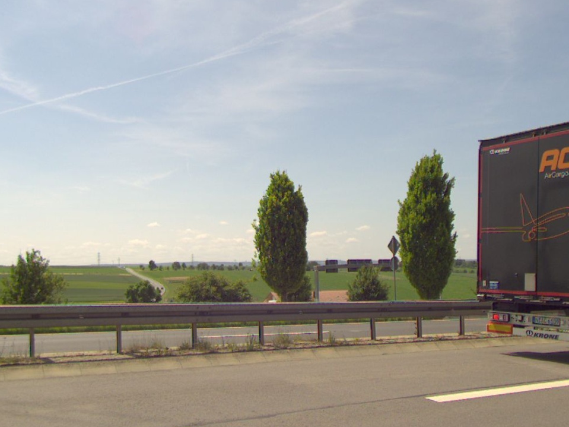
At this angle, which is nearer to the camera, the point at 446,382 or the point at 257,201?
the point at 446,382

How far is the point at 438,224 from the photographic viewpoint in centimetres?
3530

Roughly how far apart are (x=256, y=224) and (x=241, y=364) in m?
22.7

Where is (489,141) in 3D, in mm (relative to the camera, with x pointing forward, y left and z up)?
(11442, -3816, 1276)

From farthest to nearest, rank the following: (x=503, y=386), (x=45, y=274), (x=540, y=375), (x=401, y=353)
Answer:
(x=45, y=274) > (x=401, y=353) > (x=540, y=375) > (x=503, y=386)

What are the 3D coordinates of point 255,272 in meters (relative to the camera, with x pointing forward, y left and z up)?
(31.82, 1.62, -3.10)

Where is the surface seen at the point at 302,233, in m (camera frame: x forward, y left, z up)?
(31.30, -0.94, -1.02)

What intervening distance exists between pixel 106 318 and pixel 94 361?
0.78 metres

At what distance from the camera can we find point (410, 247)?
35.7 meters

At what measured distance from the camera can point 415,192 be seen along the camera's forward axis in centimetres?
3614

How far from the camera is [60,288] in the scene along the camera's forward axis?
4017 cm

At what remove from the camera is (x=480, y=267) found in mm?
11671

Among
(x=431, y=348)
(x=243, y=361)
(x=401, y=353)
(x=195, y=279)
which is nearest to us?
(x=243, y=361)

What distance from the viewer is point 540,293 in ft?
34.4

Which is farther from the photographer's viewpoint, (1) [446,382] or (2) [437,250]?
(2) [437,250]

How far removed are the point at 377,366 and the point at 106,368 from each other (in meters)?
4.08

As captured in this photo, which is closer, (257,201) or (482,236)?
(482,236)

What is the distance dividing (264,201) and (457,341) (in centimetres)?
1979

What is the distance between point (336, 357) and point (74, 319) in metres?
4.25

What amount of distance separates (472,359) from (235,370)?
4.18 metres

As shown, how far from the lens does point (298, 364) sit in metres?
8.83

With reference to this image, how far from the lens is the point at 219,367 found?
8.59 m

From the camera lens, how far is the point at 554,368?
9299 millimetres
